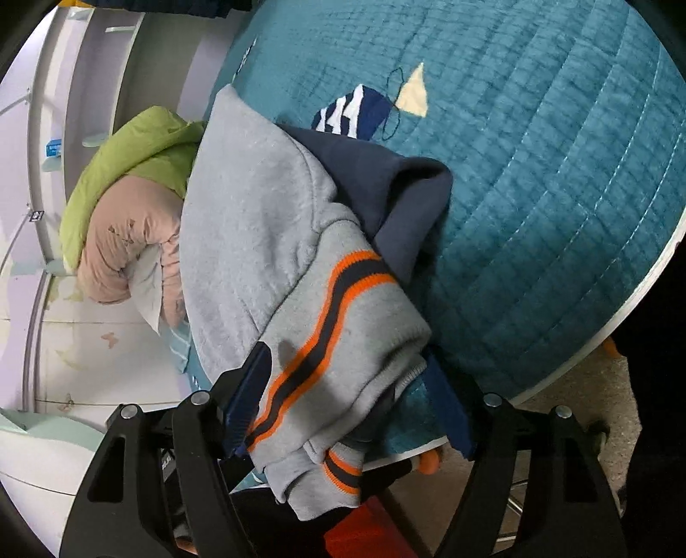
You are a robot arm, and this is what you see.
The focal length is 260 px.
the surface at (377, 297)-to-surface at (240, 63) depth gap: 0.359 metres
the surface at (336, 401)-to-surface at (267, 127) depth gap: 0.040 metres
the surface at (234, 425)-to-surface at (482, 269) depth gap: 0.026 metres
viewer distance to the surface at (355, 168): 0.123 metres
